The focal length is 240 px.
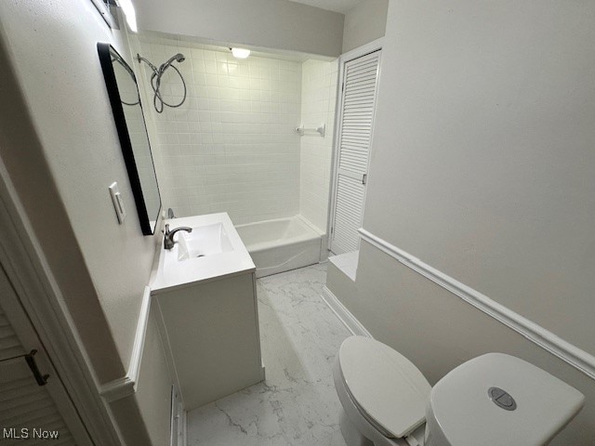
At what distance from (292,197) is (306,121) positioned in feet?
3.01

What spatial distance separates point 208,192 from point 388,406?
2.40 meters

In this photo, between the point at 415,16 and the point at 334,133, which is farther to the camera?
the point at 334,133

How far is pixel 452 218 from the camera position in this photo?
0.98m

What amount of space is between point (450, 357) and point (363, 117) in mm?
1686

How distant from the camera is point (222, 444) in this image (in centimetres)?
113

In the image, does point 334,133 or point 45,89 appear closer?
point 45,89

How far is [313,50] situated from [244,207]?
5.59 ft

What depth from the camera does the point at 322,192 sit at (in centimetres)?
260

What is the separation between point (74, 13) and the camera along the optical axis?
0.64m

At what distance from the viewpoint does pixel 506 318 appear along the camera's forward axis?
842mm

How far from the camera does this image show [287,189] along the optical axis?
2.98 meters

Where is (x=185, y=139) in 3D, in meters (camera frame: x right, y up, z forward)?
(-1.11, 0.82, 2.34)

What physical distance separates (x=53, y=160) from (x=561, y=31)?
1.25 metres

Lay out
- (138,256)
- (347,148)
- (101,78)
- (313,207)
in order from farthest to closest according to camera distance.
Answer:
(313,207) → (347,148) → (138,256) → (101,78)

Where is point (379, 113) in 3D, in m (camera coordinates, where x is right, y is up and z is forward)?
(0.43, 0.57, 1.24)

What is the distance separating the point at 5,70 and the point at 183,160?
7.20 ft

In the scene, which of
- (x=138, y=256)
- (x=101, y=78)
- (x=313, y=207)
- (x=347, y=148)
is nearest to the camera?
(x=101, y=78)

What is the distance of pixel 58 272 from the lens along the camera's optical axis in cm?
48

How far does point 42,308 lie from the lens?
478 mm

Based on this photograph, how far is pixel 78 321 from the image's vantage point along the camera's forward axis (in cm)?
52

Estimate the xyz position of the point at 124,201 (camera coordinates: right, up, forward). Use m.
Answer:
(-0.60, 0.08, 0.82)

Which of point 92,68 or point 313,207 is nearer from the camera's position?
point 92,68
